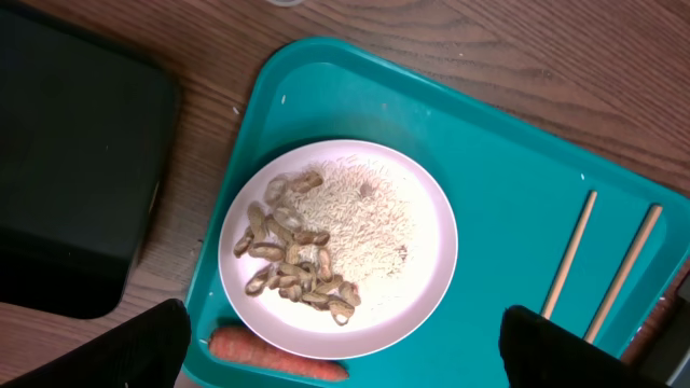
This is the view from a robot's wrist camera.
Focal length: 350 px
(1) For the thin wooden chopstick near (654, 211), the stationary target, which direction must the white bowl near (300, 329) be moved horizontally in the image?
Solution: right
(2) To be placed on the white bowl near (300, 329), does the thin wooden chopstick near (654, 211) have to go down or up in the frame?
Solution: down
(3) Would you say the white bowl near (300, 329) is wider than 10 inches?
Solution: no
